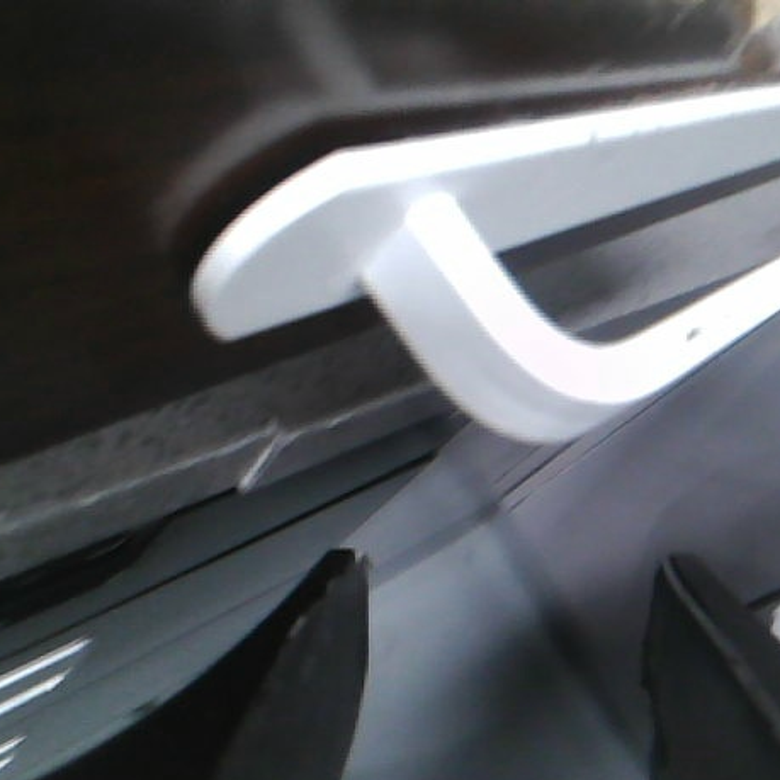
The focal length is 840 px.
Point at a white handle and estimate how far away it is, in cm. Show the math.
Position in the image: (473, 344)
Edges: (542, 123), (589, 429)
Size in pixels = sqrt((589 - 542)^2 + (429 - 123)^2) = 310 px
Physical size ≈ 3.9 cm
Depth = focal length * physical size / size in pixels = 840 * 3.9 / 310 = 10.6 cm
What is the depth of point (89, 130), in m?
0.065
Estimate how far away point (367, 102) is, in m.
0.083
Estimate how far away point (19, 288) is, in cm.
7.3
